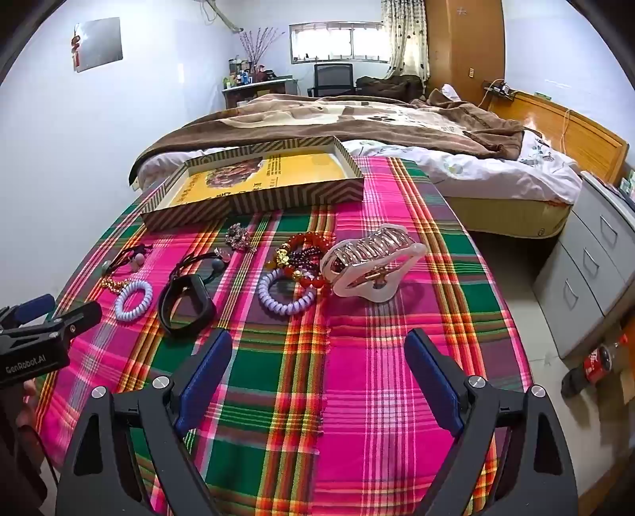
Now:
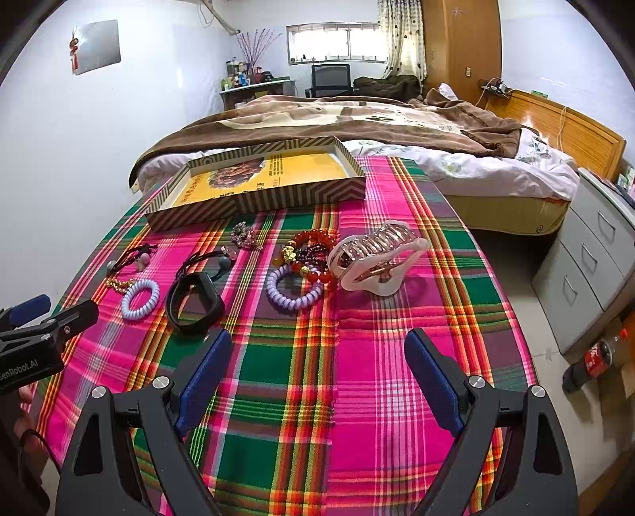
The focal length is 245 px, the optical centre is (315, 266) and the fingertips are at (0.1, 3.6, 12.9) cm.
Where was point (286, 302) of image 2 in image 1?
[277, 307]
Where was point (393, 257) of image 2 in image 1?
[389, 262]
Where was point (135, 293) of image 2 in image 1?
[129, 294]
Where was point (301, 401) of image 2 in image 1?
[289, 410]
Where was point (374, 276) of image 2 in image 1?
[368, 282]
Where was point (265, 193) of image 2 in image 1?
[261, 194]
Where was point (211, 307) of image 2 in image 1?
[201, 311]
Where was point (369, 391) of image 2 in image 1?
[359, 401]
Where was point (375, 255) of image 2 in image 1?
[369, 261]
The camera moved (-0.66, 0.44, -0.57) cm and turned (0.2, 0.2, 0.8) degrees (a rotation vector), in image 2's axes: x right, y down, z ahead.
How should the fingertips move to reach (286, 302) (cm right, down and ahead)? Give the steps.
In image 1: (277, 307)
Lens distortion: small
With the camera's turn undone = (277, 307) rotated by (-0.2, -0.2, -0.8) degrees = (277, 308)
Parallax in x = 277 - 286 = -9 px, too small to triangulate
Estimated depth ≈ 20.1 cm
Right of the camera = (x - centre x) · depth / focal length = (286 - 315) · 20.1 / 245 = -2.4 cm
Down from the camera = (y - centre y) · depth / focal length = (302 - 266) · 20.1 / 245 = 3.0 cm
From the fingertips = (right, down, depth) - fingertips = (-2.4, 3.0, 20.1) - (0.1, 3.6, 12.9) = (-2.5, -0.6, 7.2) cm
Between the fingers? no
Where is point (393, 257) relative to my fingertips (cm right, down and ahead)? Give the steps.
In image 1: (389, 262)
Lens distortion: small
With the camera's turn undone = (389, 262) rotated by (-0.2, -0.2, -0.8) degrees = (388, 262)
Parallax in x = 388 - 393 = -5 px, too small to triangulate
Estimated depth ≈ 18.4 cm
Right of the camera ≈ 6.1 cm
Down from the camera ≈ -0.7 cm
From the fingertips = (right, down, depth) - fingertips = (6.1, -0.7, 18.4) - (0.1, 3.6, 12.9) = (6.0, -4.3, 5.5) cm
Between the fingers? no
